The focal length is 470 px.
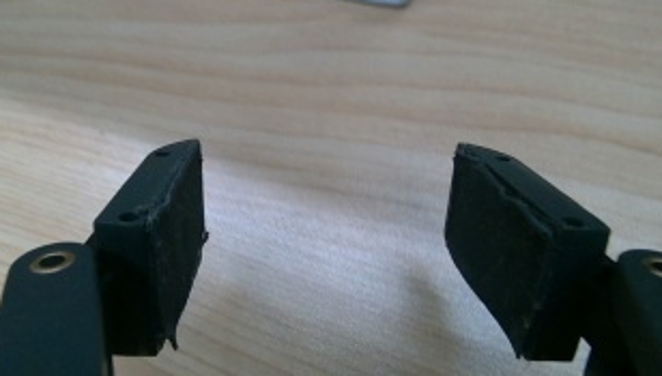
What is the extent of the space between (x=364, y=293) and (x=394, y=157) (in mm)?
42

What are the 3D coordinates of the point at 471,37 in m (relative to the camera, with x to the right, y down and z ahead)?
(0.049, -0.053, 0.167)

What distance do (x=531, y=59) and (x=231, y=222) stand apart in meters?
0.114

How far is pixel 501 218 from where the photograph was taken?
85 mm

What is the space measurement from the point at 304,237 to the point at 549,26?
11.9 cm

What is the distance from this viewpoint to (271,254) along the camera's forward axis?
124 millimetres

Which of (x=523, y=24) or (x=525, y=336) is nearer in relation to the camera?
(x=525, y=336)

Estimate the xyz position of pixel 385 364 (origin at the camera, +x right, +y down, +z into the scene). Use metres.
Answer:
(0.012, 0.041, 0.112)

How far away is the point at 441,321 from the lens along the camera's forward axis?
0.117 metres

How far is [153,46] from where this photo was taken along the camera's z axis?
162 millimetres

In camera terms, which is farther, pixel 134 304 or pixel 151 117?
pixel 151 117

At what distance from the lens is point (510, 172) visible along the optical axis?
88mm

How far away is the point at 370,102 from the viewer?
0.495ft

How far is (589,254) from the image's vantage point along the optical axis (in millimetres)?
74

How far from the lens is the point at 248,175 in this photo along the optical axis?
136mm

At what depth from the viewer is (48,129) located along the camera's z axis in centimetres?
14.2

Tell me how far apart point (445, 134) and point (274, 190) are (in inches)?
2.17

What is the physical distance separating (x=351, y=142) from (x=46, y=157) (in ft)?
0.310

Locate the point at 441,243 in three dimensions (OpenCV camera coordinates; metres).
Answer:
(0.029, 0.015, 0.127)

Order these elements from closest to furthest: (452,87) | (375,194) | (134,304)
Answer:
(134,304) < (375,194) < (452,87)

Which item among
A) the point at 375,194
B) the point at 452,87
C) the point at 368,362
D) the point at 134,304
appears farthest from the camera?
the point at 452,87

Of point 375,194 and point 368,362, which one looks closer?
point 368,362

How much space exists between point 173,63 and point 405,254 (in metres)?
0.102
